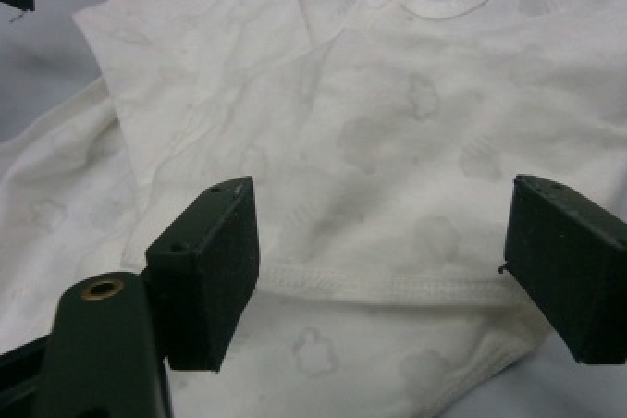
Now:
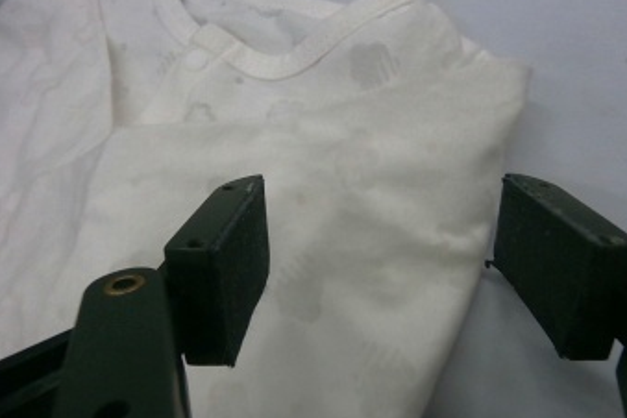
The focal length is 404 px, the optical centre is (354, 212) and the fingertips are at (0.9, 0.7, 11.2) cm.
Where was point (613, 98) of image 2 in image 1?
out of view
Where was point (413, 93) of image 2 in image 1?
[579, 18]
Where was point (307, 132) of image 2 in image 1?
[487, 46]
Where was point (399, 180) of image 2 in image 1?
[569, 80]
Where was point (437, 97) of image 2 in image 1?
[603, 19]
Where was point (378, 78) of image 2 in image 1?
[547, 8]
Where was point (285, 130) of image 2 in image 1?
[468, 45]
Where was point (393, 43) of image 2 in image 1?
out of view
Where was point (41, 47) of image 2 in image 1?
out of view
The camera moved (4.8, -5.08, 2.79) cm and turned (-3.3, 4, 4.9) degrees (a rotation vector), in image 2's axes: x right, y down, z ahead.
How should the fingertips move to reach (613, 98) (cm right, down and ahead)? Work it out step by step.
Match in image 1: out of view, so can't triangulate
Depth by eye ≈ 12.0 cm
Right of the camera = (x - centre x) · depth / focal length = (613 - 354) · 12.0 / 404 = 7.7 cm
Down from the camera = (y - centre y) · depth / focal length = (98 - 212) · 12.0 / 404 = -3.4 cm
Offset = (right, down, depth) - fingertips = (7.7, -3.4, 12.0) - (0.9, 0.7, 11.2) = (6.8, -4.1, 0.8) cm
Is that point where the fingertips would close? no
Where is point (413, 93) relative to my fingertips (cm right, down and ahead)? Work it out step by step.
Match in image 1: (579, 18)
Lens distortion: small
Corrected for the turn = (579, 18) rotated by (3.3, -4, -4.9) degrees = (532, -22)
Parallax in x = 532 - 413 = 119 px
Pixels from centre = 532 - 354 = 178 px
Depth = (focal length · move right - pixels from centre · move ahead) / parallax = (404 · 4.8 - 178 · 2.79) / 119 = (1939.2 - 496.62) / 119 = 1442.58 / 119 = 12.1 cm
Right of the camera = (x - centre x) · depth / focal length = (413 - 354) · 12.1 / 404 = 1.8 cm
Down from the camera = (y - centre y) · depth / focal length = (93 - 212) · 12.1 / 404 = -3.6 cm
Offset = (right, down, depth) - fingertips = (1.8, -3.6, 12.1) - (0.9, 0.7, 11.2) = (0.9, -4.3, 0.9) cm
Is that point where the fingertips would close? no
